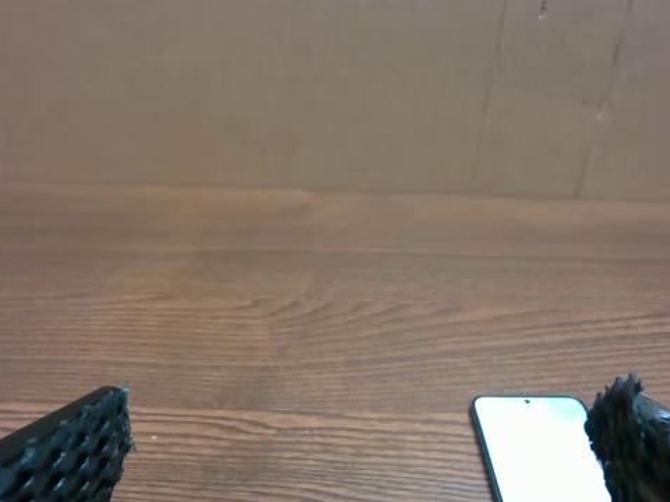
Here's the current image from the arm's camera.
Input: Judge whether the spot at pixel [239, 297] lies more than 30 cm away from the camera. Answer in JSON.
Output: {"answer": true}
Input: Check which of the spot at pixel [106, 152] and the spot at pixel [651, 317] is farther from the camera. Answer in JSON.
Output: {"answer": "spot at pixel [106, 152]"}
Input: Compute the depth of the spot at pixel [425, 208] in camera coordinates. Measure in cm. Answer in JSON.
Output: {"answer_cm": 56.6}
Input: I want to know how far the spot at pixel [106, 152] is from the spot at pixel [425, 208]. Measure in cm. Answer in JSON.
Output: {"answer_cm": 42.6}
